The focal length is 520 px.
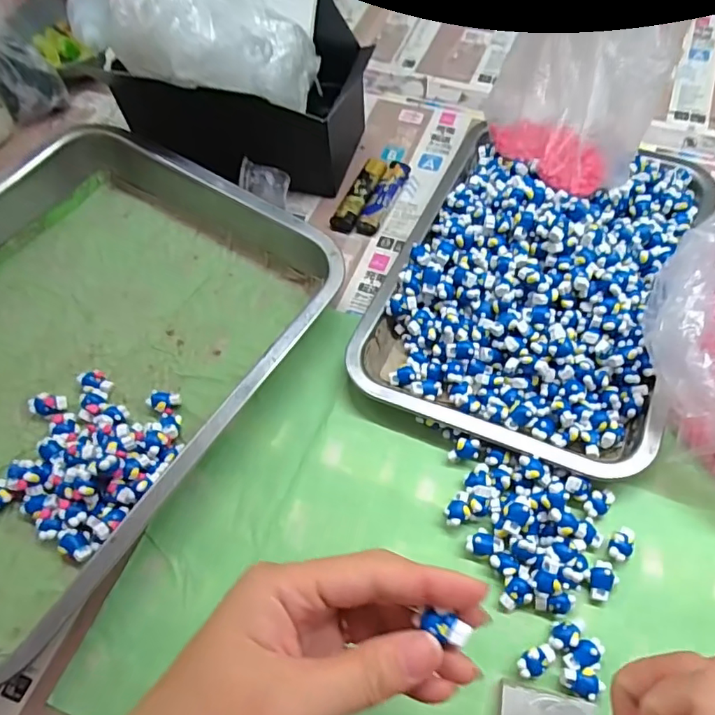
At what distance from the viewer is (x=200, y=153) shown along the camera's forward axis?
48.7 cm

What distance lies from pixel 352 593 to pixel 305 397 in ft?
0.668

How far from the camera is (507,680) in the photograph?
0.252 m

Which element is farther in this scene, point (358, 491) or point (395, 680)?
point (358, 491)

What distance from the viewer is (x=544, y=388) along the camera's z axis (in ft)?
1.128

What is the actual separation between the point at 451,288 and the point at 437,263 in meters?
0.024

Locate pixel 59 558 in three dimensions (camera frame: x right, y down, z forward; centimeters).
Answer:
(-18.1, 12.4, 31.4)

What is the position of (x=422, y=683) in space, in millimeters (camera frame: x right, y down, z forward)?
(24, 119, 172)

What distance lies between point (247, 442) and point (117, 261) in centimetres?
19.6

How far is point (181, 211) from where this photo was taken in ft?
1.491

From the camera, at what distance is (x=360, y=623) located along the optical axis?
0.657 ft

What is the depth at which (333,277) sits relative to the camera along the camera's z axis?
37.6 cm

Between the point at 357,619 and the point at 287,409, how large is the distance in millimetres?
187

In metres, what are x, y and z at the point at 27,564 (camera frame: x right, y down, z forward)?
(-0.203, 0.130, 0.317)

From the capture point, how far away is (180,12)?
0.395m

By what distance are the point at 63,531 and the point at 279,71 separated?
35.1 centimetres

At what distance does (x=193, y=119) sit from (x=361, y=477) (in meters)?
0.336

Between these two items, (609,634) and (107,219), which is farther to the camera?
(107,219)

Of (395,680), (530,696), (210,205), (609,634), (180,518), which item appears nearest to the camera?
(395,680)

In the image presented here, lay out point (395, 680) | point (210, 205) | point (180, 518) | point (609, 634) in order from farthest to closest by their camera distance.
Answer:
1. point (210, 205)
2. point (180, 518)
3. point (609, 634)
4. point (395, 680)

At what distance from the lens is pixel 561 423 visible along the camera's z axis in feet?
1.064

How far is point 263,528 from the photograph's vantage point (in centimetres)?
31.5

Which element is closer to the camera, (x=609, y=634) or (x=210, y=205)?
(x=609, y=634)
